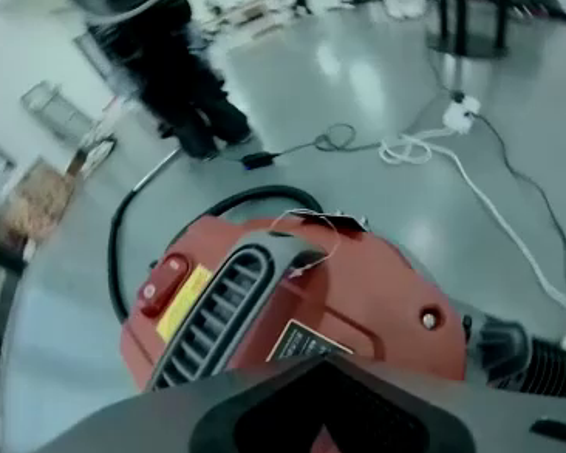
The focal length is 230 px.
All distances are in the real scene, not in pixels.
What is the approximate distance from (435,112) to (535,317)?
0.839 m

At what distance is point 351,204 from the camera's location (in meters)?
0.720

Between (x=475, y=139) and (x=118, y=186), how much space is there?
6.512ft

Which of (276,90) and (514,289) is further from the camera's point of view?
(276,90)

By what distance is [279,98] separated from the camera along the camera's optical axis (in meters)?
1.220

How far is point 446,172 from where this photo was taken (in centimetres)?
64.8

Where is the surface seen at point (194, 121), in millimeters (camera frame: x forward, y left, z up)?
(1026, 413, 479)

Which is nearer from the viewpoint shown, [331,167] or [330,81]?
[331,167]

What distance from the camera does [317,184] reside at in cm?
81.1

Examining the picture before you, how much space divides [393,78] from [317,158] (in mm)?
654

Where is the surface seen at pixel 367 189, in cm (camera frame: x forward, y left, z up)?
(72.7, -27.2, 12.5)

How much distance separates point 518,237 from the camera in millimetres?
458

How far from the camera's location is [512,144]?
0.594 m

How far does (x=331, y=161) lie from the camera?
0.845 metres

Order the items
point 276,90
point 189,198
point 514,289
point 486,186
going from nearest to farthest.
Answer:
point 514,289 < point 486,186 < point 189,198 < point 276,90

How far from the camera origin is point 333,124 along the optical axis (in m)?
0.952

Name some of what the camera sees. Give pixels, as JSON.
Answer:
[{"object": "yellow label", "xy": [189, 302]}, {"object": "black plate", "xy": [299, 344]}, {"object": "vacuum cleaner", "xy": [364, 289]}]

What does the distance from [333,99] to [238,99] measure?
0.626 meters
